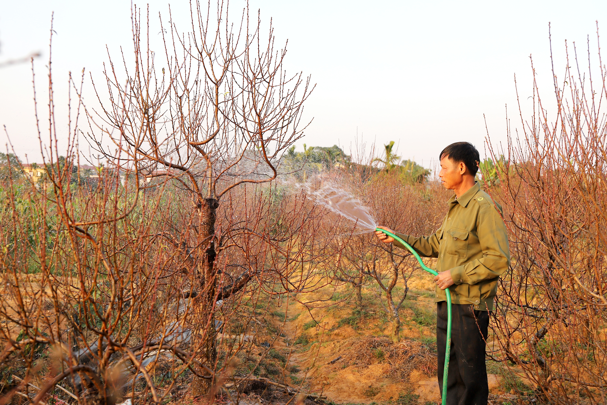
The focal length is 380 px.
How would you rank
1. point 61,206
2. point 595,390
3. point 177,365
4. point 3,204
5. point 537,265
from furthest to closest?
point 3,204 > point 595,390 > point 537,265 > point 177,365 > point 61,206

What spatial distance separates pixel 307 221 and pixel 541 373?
3.83 meters

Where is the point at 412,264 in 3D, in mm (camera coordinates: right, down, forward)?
(2310, 1324, 8047)

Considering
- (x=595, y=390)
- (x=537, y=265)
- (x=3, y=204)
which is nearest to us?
(x=537, y=265)

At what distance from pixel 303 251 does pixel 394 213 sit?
370 centimetres

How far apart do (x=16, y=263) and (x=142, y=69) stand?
1.81m

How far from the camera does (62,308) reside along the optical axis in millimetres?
1802

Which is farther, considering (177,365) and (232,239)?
(232,239)

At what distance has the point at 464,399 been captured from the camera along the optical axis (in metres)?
2.69

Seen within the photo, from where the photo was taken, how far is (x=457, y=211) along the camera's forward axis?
9.84 feet

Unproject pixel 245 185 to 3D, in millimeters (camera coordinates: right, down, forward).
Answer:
(-683, -200, 4434)

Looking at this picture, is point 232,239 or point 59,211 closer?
point 59,211

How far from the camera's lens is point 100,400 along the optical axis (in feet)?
5.69

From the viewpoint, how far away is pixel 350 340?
24.8 ft

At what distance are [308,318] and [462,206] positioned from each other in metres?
7.30

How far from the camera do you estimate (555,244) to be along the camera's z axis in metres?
3.53

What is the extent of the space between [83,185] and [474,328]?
4.61 m

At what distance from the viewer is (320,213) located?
6.63 metres

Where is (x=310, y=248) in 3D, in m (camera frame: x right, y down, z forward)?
(0.11, 0.68, 5.57)

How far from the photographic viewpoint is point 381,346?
22.7ft

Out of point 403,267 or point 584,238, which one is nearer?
point 584,238

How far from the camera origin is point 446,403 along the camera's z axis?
110 inches

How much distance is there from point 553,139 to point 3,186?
22.3 feet
